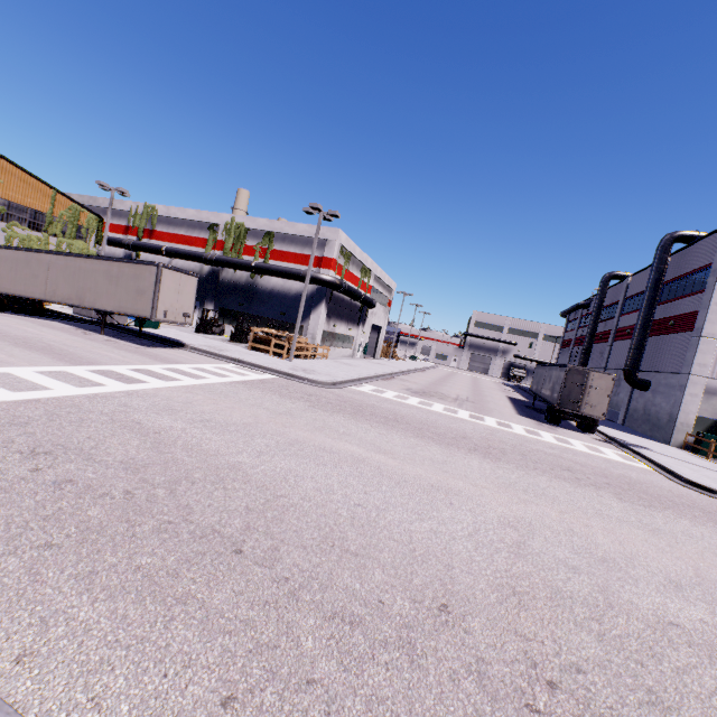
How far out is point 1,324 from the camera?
619 inches

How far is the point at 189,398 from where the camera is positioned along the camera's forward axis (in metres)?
10.8

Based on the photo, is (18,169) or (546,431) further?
(18,169)

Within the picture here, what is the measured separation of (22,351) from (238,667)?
13.8m

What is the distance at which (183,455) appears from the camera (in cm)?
684

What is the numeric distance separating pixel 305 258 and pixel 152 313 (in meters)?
15.9

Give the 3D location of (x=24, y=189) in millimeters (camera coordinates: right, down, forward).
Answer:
(-22300, -11243, 23906)

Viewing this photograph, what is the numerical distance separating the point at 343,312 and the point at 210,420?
88.6 feet

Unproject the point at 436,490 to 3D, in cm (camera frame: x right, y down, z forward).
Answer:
(172, 291, 792)

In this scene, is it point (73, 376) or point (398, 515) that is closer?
point (398, 515)

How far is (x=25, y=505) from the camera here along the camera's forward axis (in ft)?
14.6

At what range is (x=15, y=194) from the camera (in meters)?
23.5

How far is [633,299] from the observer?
36.2m

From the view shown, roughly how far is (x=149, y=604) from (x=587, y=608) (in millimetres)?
5454

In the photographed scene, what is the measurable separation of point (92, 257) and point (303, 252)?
51.8 feet

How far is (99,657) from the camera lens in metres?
2.88

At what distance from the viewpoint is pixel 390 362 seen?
157ft

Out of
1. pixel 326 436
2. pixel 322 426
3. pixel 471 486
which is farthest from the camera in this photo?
pixel 322 426

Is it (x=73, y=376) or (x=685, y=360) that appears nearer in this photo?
(x=73, y=376)

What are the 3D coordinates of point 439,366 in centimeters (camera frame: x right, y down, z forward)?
(1732, 179, 7644)

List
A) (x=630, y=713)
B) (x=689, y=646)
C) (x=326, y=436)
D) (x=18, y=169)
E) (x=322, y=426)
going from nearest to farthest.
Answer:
(x=630, y=713) → (x=689, y=646) → (x=326, y=436) → (x=322, y=426) → (x=18, y=169)

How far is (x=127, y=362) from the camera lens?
1374 centimetres

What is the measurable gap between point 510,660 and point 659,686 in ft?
5.53
